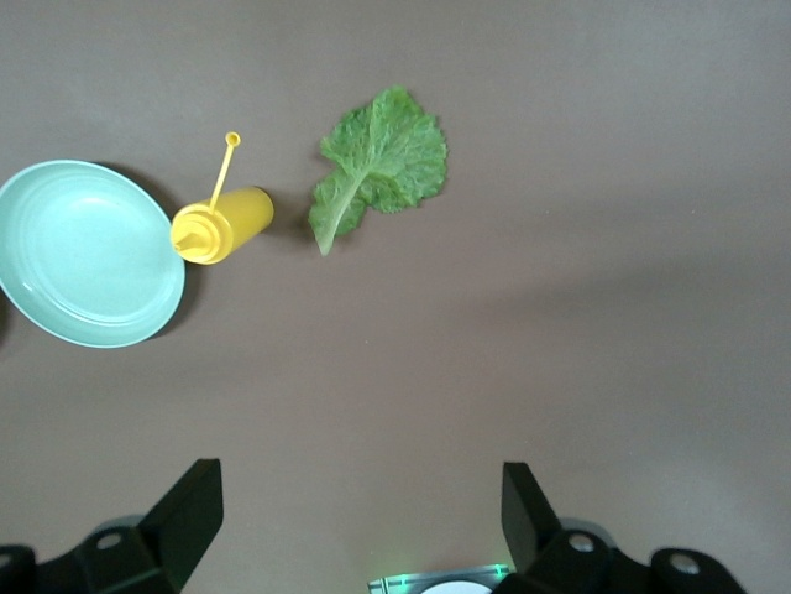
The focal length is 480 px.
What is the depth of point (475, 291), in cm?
53.0
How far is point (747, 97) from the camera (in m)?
0.469
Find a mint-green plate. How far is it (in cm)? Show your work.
Location: (92, 269)
Opposite edges: (92, 163), (92, 345)
Apparent size = 345 - 163 = 182 px
True size ≈ 19.5 cm
Depth = focal length × true size / apparent size = 480 × 19.5 / 182 = 51.4 cm
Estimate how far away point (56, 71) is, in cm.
45.5
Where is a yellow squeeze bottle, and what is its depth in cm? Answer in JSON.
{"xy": [210, 228], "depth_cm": 35.7}
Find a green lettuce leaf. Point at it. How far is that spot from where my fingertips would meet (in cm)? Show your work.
Where the fingertips would meet: pixel (367, 473), depth ≈ 16.4 cm
Green lettuce leaf: pixel (388, 149), depth ≈ 46.5 cm
Ahead = object depth - fingertip depth = 46.5 - 16.4 = 30.1 cm
Right of the fingertips ≈ 0.1 cm
Down from the fingertips ≈ -20.6 cm
Distance = √(ahead² + right² + down²) = √(30.1² + 0.1² + (-20.6)²) = 36.5 cm
